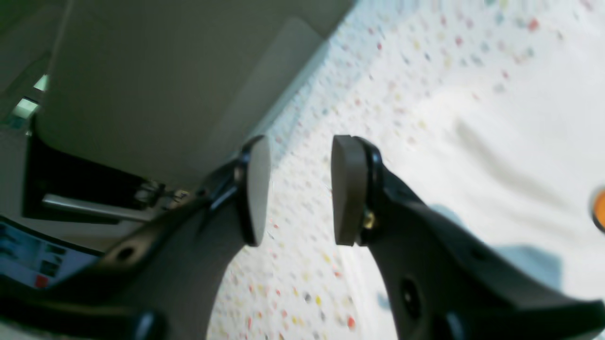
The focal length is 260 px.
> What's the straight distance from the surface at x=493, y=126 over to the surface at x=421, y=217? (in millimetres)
259
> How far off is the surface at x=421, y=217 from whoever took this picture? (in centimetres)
6.9
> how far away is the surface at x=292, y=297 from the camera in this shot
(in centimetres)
40.2
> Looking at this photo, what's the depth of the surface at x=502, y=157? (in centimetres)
24.8
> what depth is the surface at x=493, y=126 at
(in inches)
10.4
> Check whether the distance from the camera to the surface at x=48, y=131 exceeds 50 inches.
no
